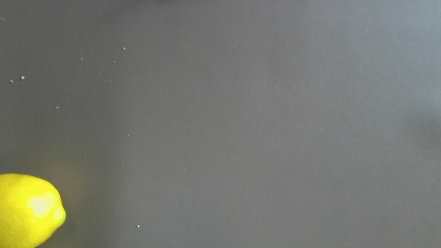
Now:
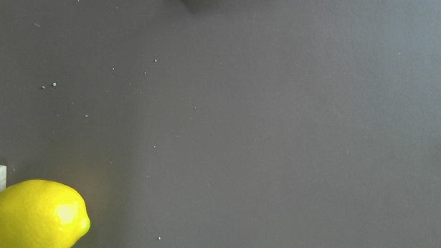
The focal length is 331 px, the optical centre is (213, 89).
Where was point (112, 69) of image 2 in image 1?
[81, 59]
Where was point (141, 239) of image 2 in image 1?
[120, 228]
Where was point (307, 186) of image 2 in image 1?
[283, 165]
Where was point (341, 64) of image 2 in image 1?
[310, 42]
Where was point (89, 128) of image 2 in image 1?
[61, 120]
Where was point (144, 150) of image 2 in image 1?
[118, 139]
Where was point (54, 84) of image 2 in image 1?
[23, 77]
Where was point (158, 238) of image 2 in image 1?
[137, 226]
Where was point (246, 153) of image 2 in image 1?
[220, 136]
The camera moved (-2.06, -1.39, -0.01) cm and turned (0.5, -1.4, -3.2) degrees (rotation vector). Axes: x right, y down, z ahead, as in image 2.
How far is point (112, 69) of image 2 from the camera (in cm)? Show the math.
Match in image 1: (81, 59)
Lens distortion: small
Without the rotation = (81, 59) rotated by (-0.5, 1.4, 3.2) degrees = (92, 55)
Disparity in x = 92 - 112 = -20 px
Pixels from centre = 92 - 213 = -121 px
Depth = (focal length · move right - pixels from centre · move ahead) / disparity = (331 · (-2.06) - (-121) · (-0.01)) / (-20) = (-681.86 - 1.21) / (-20) = -683.07 / (-20) = 34.2 cm
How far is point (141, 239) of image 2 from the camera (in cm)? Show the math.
Match in image 1: (120, 228)
Lens distortion: small
Without the rotation = (120, 228) rotated by (-0.5, 1.4, 3.2) degrees = (121, 225)
Disparity in x = 121 - 141 = -20 px
Pixels from centre = 121 - 213 = -92 px
Depth = (focal length · move right - pixels from centre · move ahead) / disparity = (331 · (-2.06) - (-92) · (-0.01)) / (-20) = (-681.86 - 0.92) / (-20) = -682.78 / (-20) = 34.1 cm
